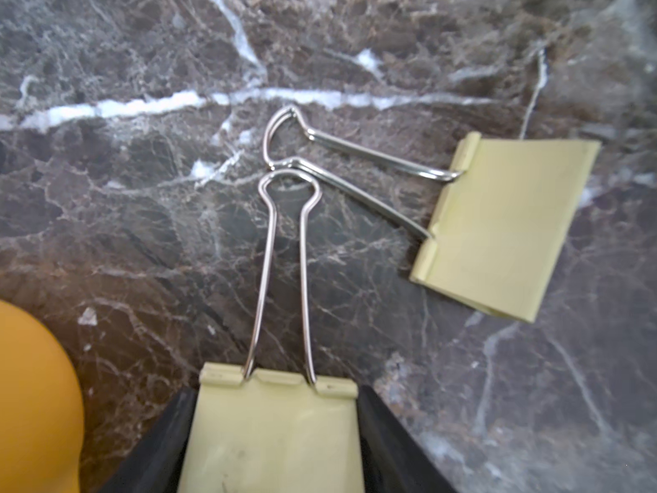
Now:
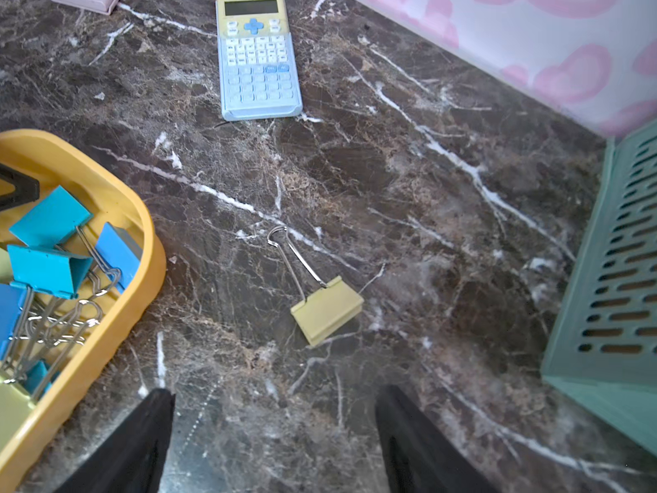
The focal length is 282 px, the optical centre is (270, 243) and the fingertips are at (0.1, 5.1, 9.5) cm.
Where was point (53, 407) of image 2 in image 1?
out of view
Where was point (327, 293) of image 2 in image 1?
[470, 186]
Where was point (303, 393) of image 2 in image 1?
[507, 415]
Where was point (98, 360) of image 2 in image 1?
out of view
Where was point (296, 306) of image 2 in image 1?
[425, 256]
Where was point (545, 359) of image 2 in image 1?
out of view
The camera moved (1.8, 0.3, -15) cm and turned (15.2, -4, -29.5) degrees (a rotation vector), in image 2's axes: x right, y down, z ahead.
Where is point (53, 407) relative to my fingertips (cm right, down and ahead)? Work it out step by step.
Match in image 1: out of view, so can't triangulate
Depth by eye ≈ 16.7 cm
Right of the camera ≈ -12.9 cm
Down from the camera ≈ 9.1 cm
From the fingertips = (right, down, depth) - fingertips = (-12.9, 9.1, 16.7) - (0.1, 5.1, 9.5) = (-13.0, 4.0, 7.2) cm
If I closed now, would that point be between the fingertips? no
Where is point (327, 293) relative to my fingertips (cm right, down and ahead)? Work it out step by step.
Match in image 1: (470, 186)
Lens distortion: small
With the camera's turn undone = (470, 186) rotated by (-15.2, 4, 29.5) degrees = (490, 377)
Parallax in x = 490 - 327 = 163 px
Pixels from centre = 490 - 270 = 220 px
Depth = (focal length · move right - pixels from centre · move ahead) / parallax = (282 · 1.8 - 220 · (-15)) / 163 = (507.6 - (-3300)) / 163 = 3807.6 / 163 = 23.4 cm
Right of the camera ≈ 4.7 cm
Down from the camera ≈ 3.8 cm
From the fingertips = (right, down, depth) - fingertips = (4.7, 3.8, 23.4) - (0.1, 5.1, 9.5) = (4.6, -1.3, 13.9) cm
If I closed now, would that point be between the fingertips? no
